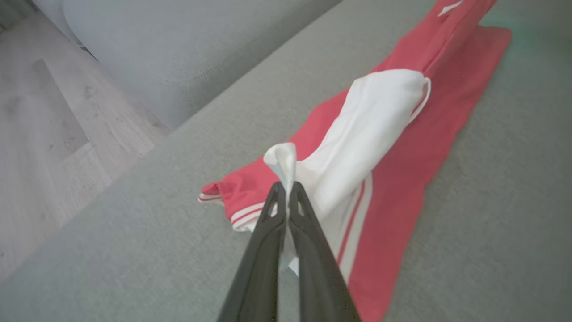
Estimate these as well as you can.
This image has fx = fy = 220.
Input: Which is closer to the camera if you compare the garment at pixel column 401, row 147 and the wooden floor at pixel column 49, row 133?
Output: The closer one is the garment.
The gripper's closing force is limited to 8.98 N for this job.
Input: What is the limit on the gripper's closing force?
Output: 8.98 N
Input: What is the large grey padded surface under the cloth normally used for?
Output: It is normally used for sitting on.
Input: Tell me the distance between the camera and point column 65, row 46.
Output: Maybe 1383 millimetres.
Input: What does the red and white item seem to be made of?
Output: Soft fabric
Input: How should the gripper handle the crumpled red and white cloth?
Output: Pinch a fold firmly and lift it slowly so it does not slip or snag.
